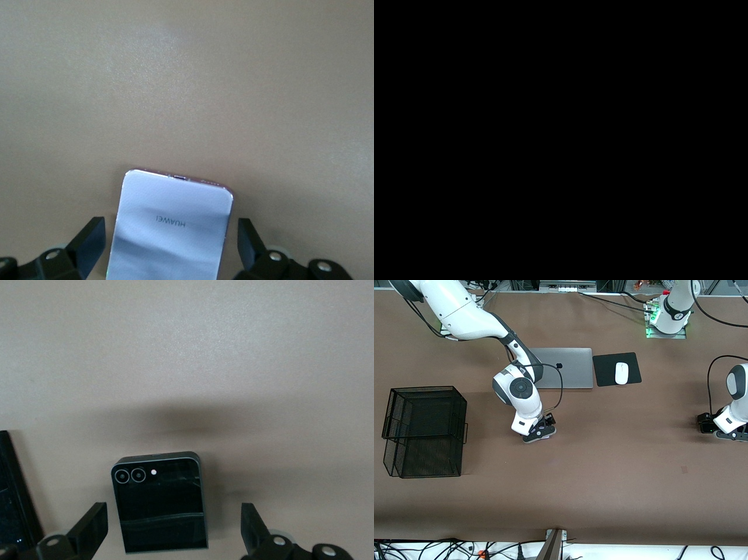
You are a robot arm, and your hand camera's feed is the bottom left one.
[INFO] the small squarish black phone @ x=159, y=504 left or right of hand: Left.
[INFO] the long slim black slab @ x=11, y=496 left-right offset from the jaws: 14.1 cm to the left.
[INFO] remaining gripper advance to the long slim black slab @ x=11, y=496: 2.7 cm.
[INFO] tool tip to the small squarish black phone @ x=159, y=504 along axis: 1.9 cm.
